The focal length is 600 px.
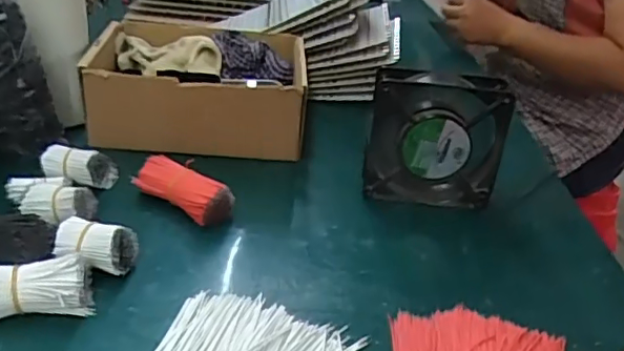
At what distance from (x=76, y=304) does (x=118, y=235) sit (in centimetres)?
5.5

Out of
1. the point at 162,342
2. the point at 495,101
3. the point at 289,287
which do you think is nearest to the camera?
the point at 162,342

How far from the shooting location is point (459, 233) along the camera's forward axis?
540 millimetres

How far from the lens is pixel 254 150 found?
0.604 m

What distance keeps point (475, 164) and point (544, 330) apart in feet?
0.607

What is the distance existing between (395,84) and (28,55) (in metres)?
0.310

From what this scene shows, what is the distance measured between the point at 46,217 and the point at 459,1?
0.809 metres

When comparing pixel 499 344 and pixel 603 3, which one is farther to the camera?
pixel 603 3

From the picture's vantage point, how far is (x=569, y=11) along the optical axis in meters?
1.070

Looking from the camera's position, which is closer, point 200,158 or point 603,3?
point 200,158

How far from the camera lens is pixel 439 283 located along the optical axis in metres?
0.471

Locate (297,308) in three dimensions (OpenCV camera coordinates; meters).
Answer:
(-0.010, 0.093, 0.423)

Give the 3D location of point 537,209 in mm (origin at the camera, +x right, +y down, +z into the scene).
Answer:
(215, 33, 576)

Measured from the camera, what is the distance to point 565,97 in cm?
109.8

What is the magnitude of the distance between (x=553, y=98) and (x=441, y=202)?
0.642m

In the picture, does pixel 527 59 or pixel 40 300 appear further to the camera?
pixel 527 59

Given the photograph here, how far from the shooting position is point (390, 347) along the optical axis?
0.397 meters

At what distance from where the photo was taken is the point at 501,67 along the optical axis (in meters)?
1.100

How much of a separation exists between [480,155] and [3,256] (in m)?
0.403

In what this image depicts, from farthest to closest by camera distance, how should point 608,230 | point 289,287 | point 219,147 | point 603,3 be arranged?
point 608,230, point 603,3, point 219,147, point 289,287

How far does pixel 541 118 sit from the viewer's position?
43.79 inches

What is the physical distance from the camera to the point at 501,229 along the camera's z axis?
21.59 inches

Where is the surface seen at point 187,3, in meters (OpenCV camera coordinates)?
(-0.204, -0.281, 0.989)
